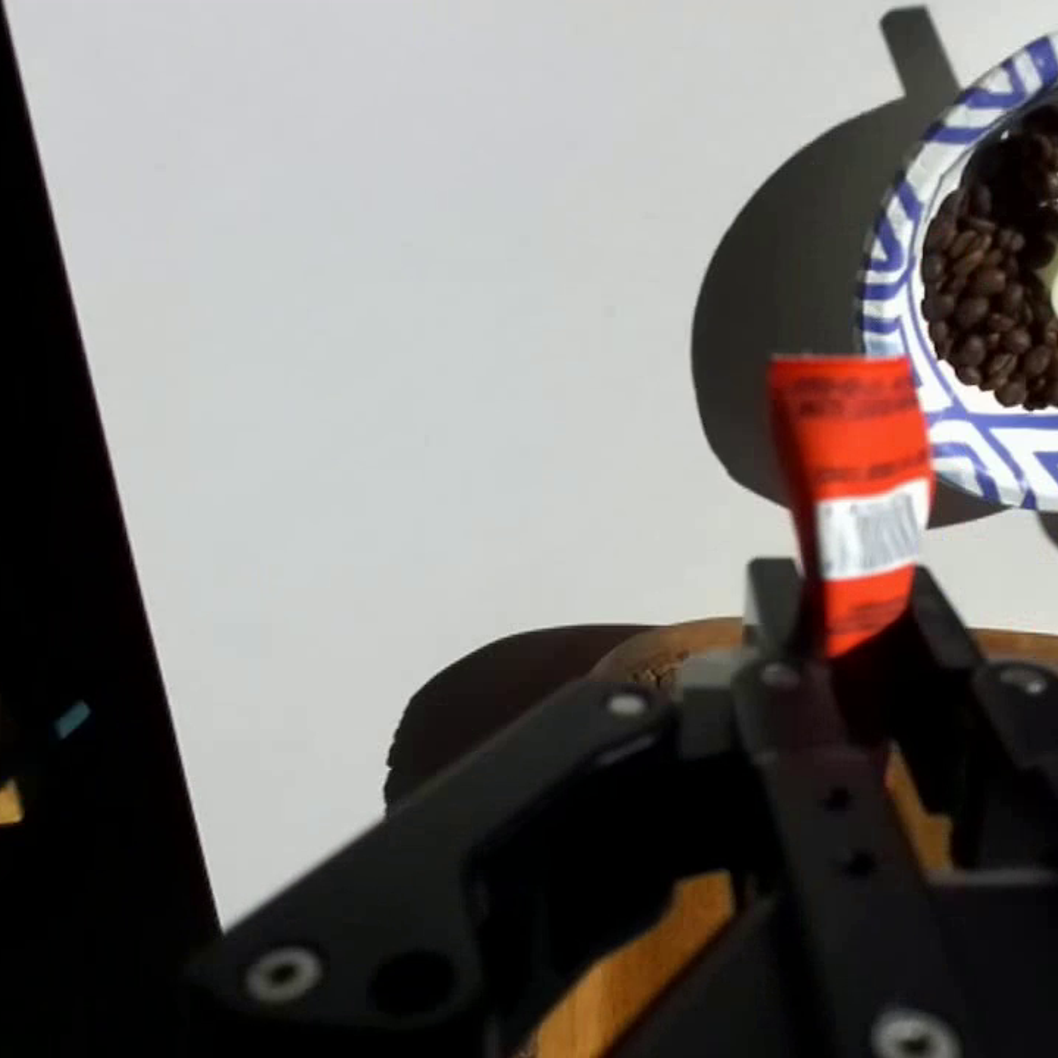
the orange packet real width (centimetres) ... 2.0
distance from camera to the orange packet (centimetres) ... 13.8
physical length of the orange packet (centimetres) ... 3.7
